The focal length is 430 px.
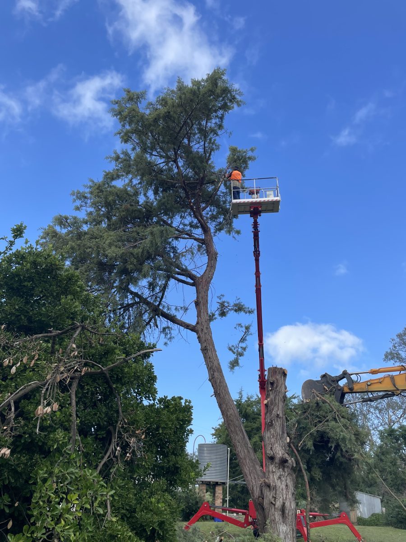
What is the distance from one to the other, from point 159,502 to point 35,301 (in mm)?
4245

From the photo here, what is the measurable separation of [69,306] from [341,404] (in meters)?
10.0

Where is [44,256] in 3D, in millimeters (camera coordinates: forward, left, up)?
(8352, 3074, 276)

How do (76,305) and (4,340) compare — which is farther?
(76,305)

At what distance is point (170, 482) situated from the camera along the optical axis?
7984mm

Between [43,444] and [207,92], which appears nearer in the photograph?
[43,444]

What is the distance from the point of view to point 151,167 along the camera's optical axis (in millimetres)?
13969

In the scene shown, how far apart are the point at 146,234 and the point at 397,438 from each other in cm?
2103

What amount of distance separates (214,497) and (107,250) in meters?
13.8

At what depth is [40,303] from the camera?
325 inches

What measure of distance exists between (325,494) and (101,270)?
1150 centimetres

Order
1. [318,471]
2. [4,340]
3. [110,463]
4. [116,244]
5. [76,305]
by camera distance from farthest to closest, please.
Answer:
[318,471] > [116,244] > [76,305] > [110,463] > [4,340]

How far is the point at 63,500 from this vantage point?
15.0 feet

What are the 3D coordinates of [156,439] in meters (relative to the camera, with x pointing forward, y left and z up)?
(7.85, 0.85, -3.07)

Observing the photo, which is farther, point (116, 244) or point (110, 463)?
point (116, 244)

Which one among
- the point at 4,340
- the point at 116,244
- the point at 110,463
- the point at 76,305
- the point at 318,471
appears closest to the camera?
the point at 4,340

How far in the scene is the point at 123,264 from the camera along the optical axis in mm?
12305

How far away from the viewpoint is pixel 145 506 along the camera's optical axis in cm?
664

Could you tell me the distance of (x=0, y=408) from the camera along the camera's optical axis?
14.2 ft

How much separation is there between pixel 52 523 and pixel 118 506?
7.05 ft

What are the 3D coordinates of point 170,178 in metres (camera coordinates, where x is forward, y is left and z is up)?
(14.25, 1.08, 3.08)

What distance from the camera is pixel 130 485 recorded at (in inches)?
267

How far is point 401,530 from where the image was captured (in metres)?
21.3
